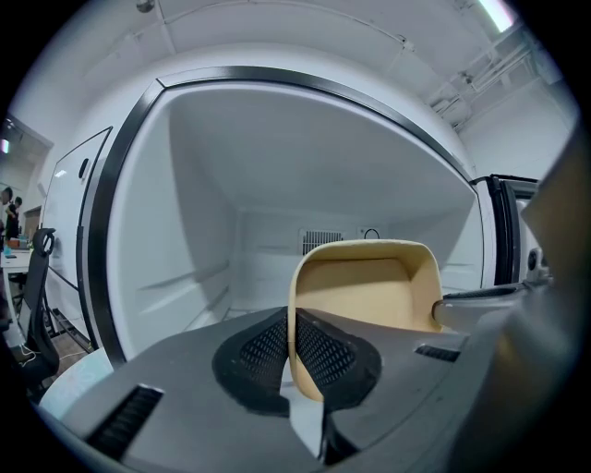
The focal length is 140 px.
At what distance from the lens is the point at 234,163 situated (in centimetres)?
10.9

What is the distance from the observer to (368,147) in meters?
0.090

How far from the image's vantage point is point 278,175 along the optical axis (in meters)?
0.138

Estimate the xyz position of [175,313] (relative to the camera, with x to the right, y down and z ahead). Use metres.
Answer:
(-0.086, 0.055, 0.074)

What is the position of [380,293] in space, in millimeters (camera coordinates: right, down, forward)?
(98, 66, 141)

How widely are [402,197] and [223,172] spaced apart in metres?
0.224

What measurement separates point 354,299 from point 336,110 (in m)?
0.164

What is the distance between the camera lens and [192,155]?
0.267ft

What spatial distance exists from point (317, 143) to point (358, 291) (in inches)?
5.73

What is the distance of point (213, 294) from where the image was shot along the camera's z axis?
0.150m

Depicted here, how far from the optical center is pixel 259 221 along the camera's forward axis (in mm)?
254

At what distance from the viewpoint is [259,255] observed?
25.1 centimetres

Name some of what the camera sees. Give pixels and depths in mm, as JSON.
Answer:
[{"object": "beige rectangular plastic container", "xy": [365, 282], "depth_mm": 139}]

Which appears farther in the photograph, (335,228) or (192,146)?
(335,228)

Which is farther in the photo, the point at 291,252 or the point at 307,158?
the point at 291,252

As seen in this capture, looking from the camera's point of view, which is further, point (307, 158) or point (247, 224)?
point (247, 224)

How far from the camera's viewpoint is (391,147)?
85 mm

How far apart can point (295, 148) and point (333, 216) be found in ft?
0.661
